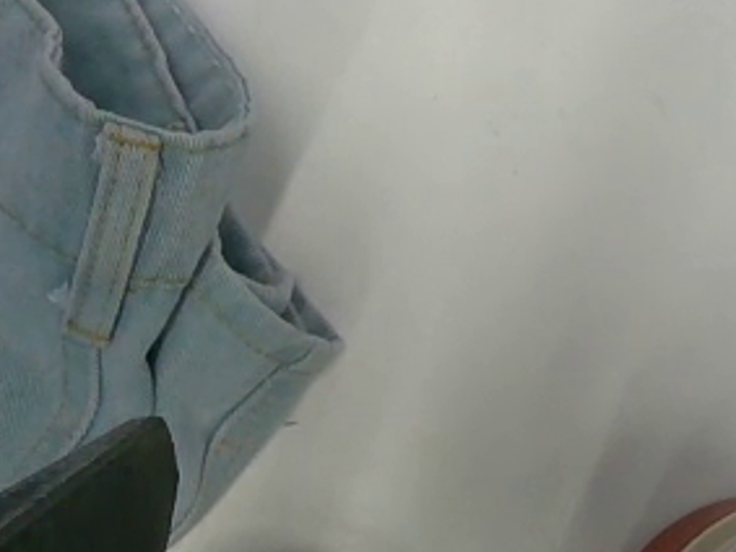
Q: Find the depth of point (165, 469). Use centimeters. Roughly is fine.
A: 15
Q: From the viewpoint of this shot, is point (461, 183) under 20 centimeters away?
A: no
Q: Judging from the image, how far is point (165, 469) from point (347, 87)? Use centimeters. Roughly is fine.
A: 20
